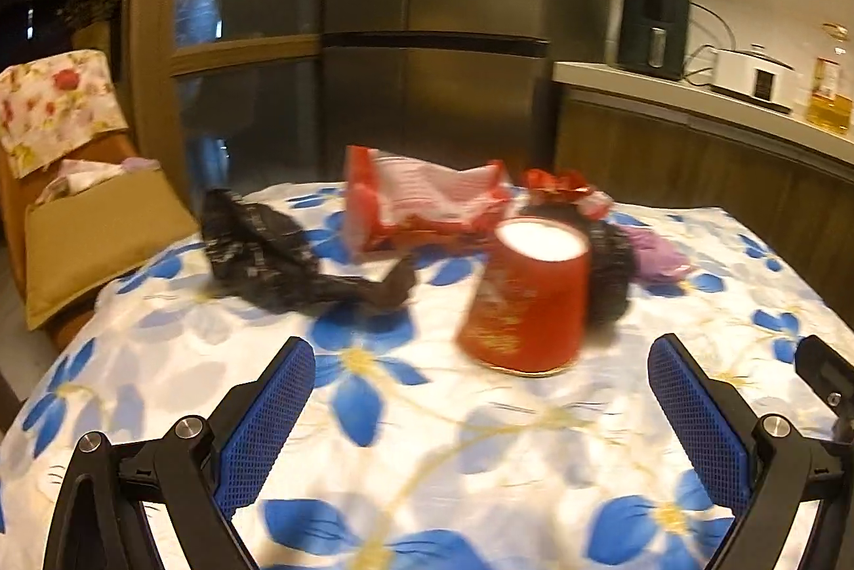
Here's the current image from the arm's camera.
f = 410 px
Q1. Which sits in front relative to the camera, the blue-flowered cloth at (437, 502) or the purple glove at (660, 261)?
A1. the blue-flowered cloth

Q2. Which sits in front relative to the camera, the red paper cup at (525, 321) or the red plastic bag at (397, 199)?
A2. the red paper cup

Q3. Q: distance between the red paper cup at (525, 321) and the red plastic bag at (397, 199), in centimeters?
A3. 15.6 cm

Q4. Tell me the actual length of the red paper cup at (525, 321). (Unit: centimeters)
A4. 9.7 cm

